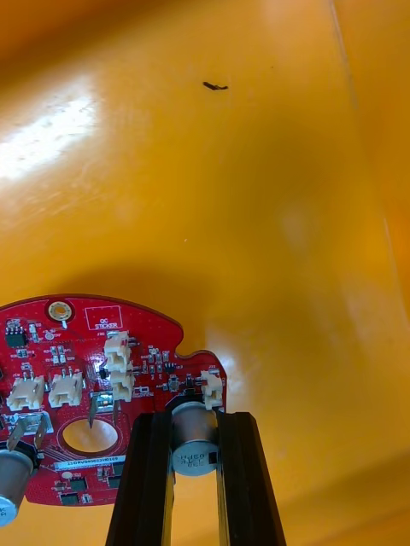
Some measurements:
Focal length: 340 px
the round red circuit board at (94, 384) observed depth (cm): 11.0
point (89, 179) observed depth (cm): 10.9
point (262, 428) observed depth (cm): 15.3
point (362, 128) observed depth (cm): 11.2
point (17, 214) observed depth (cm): 11.1
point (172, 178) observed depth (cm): 11.2
